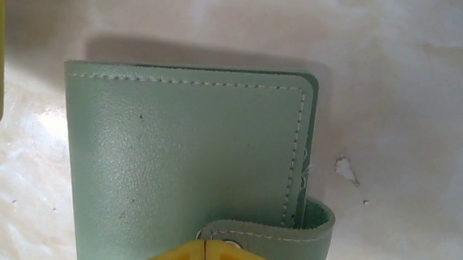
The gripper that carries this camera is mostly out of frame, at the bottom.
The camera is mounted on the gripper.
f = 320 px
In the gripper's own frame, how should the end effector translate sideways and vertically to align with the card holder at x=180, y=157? Go 8 mm to the left and 25 mm up.
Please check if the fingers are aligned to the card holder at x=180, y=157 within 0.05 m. Yes.
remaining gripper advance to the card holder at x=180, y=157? Something like 15 mm.
